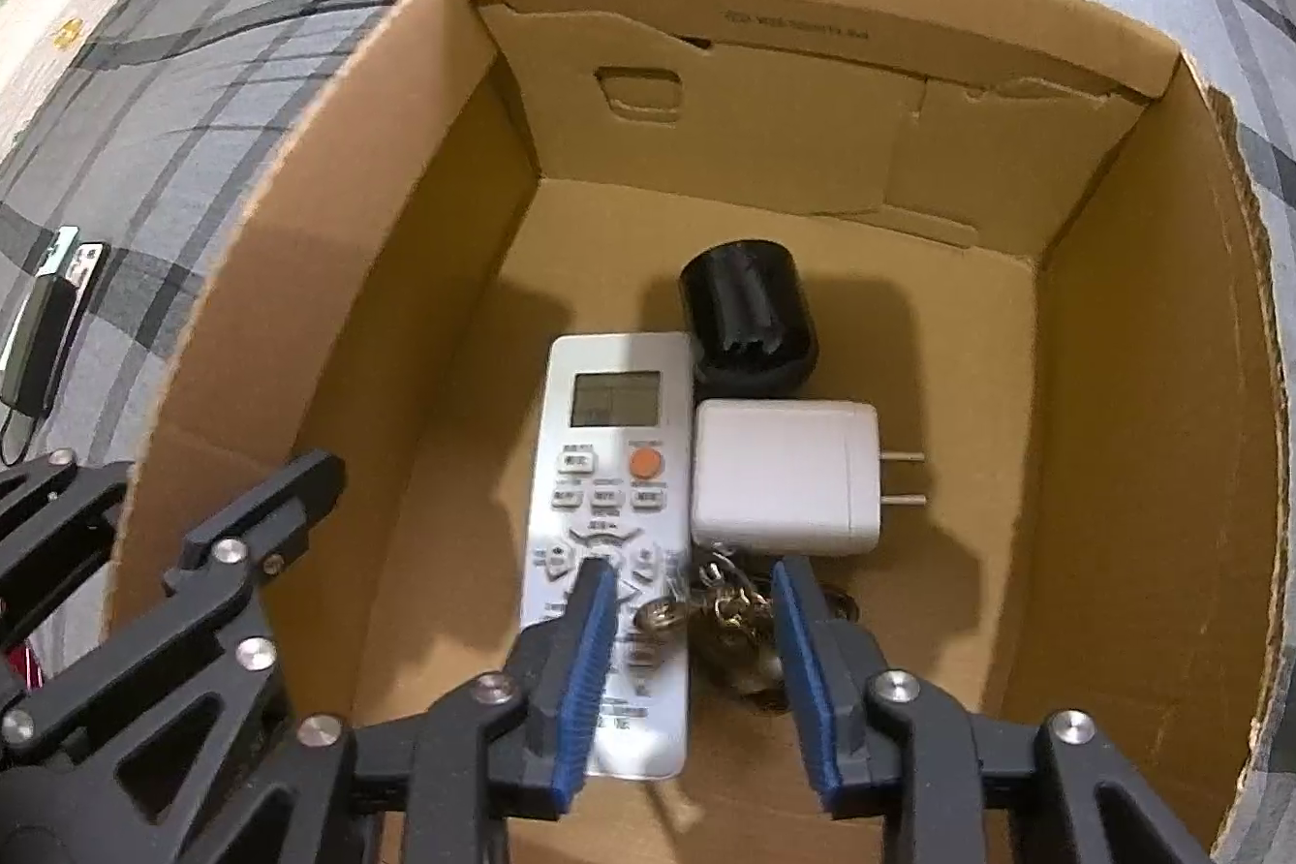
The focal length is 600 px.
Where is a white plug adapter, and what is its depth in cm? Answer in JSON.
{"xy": [785, 478], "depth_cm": 15.7}
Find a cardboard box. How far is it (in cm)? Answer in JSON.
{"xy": [1000, 180], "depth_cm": 16.8}
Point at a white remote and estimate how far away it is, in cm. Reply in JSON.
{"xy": [612, 451], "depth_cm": 17.5}
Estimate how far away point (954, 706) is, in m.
0.071
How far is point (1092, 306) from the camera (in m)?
0.154
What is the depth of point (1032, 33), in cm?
11.1
